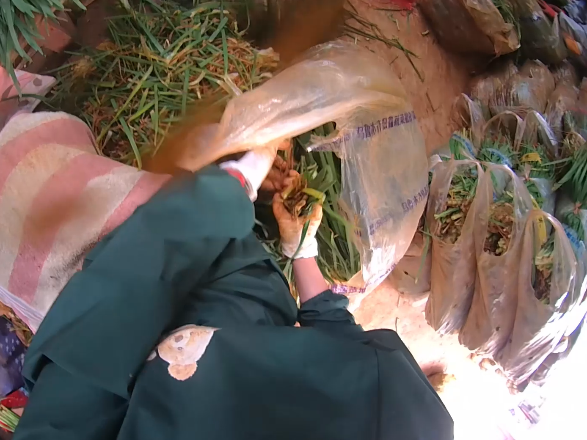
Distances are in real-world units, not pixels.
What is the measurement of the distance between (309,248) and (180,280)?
24.2cm

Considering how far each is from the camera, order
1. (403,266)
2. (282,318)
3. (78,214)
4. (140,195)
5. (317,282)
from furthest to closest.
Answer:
(403,266), (317,282), (282,318), (140,195), (78,214)

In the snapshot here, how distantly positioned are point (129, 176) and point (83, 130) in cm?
15.7

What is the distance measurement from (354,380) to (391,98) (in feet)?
1.36

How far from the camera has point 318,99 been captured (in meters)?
0.25

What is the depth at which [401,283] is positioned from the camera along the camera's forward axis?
2.861 ft

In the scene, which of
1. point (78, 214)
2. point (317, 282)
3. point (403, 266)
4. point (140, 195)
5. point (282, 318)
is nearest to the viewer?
point (78, 214)

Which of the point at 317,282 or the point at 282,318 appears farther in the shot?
the point at 317,282

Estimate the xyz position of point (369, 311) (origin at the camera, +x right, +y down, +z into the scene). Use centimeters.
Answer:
(33.7, 38.9, 104.5)

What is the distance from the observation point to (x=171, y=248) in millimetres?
217

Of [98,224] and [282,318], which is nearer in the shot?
[98,224]

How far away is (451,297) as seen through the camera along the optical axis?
635 mm

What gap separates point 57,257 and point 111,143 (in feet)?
0.77

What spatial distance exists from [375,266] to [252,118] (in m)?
0.37

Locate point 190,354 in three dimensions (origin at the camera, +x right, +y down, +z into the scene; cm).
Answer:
(-8.0, 11.0, 17.8)

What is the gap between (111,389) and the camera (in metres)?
0.12

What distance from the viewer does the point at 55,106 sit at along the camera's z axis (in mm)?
289

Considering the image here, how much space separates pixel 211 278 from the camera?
30.2 centimetres

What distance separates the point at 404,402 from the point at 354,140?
34.7 centimetres

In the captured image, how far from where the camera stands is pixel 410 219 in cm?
48.7

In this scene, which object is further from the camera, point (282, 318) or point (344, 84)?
point (282, 318)

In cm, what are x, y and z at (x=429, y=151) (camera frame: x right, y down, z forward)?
(52.0, -25.2, 86.3)

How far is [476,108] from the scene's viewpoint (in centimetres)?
72.3
